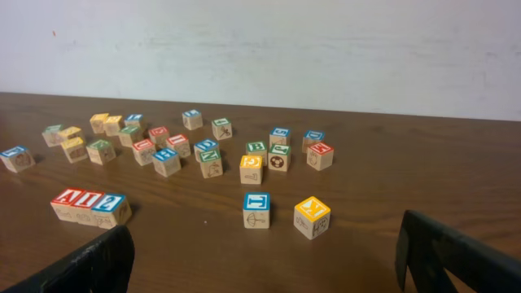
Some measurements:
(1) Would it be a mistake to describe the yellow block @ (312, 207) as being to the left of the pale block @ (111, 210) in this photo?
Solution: Yes
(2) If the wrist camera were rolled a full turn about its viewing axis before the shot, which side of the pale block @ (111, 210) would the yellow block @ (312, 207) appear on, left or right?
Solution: Right
